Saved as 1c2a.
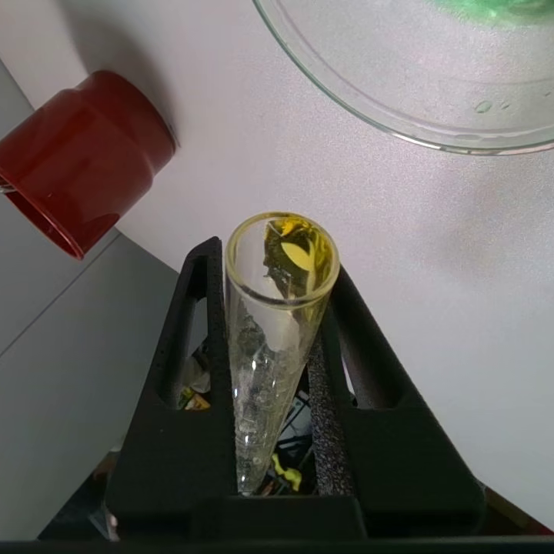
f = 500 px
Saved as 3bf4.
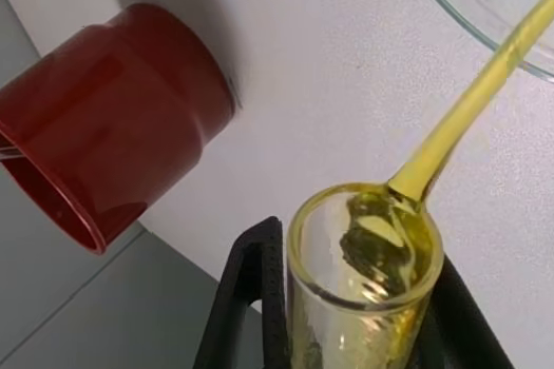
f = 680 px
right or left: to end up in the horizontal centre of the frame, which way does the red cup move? right
